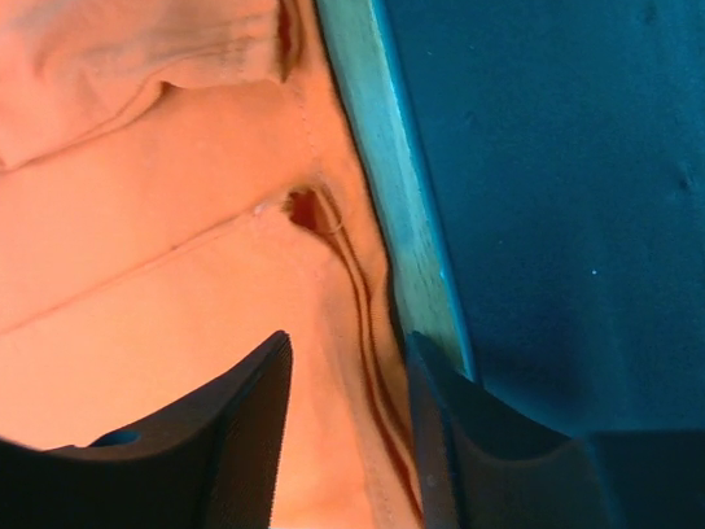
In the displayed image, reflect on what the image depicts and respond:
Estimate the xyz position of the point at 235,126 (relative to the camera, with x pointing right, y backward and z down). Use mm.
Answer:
(-39, -170, -46)

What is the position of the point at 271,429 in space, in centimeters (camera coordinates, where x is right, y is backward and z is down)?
(-1.8, -11.2, 3.7)

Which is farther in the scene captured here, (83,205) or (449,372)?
(83,205)

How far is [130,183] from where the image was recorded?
0.666 feet

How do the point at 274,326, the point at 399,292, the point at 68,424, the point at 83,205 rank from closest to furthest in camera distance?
the point at 399,292, the point at 274,326, the point at 83,205, the point at 68,424

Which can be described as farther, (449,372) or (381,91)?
(381,91)

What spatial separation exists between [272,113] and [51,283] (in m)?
0.161

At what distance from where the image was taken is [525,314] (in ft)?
0.438

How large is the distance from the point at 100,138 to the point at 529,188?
0.551ft

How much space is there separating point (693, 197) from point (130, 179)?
0.618ft

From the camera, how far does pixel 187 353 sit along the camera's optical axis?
0.207 m

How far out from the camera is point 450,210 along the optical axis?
0.139 meters

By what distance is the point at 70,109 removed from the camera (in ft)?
0.682

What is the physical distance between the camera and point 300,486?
0.622 ft

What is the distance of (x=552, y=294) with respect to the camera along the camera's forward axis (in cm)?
12.9

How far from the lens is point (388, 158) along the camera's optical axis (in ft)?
0.479

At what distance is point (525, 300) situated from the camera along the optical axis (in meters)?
0.133

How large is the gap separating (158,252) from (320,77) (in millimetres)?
101

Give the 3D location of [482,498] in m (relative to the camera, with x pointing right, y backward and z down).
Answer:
(0.013, -0.048, 0.023)

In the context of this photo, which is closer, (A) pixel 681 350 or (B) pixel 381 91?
(A) pixel 681 350

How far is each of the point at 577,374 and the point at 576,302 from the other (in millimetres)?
19

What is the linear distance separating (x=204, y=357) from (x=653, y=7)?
0.592ft

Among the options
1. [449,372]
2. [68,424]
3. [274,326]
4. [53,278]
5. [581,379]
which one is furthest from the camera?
[68,424]
